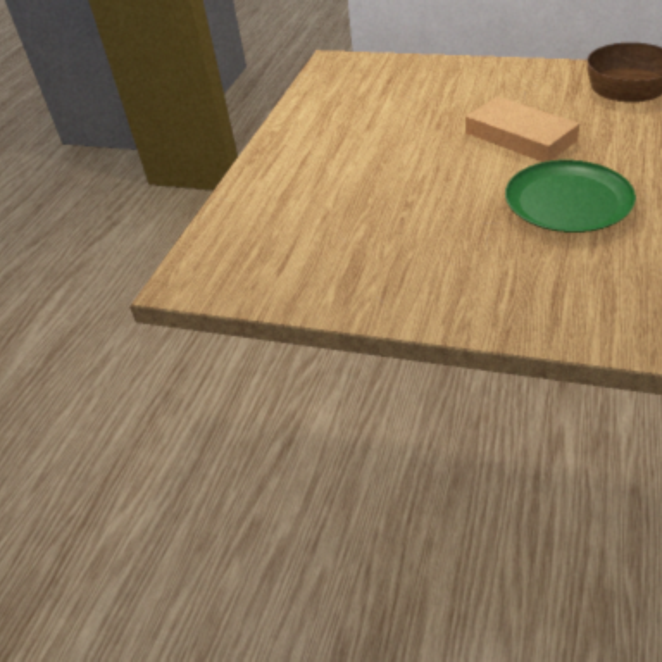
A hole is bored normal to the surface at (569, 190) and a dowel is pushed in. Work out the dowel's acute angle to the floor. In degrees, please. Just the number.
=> 90
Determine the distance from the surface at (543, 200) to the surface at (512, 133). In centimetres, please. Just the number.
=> 14
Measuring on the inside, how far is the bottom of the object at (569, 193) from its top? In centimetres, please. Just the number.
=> 1
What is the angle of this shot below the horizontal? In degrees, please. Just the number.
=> 43
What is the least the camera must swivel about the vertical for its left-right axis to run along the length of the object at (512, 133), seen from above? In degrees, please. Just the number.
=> 46
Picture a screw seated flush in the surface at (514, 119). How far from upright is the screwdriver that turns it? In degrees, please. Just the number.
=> 0
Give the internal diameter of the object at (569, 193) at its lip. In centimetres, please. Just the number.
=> 16
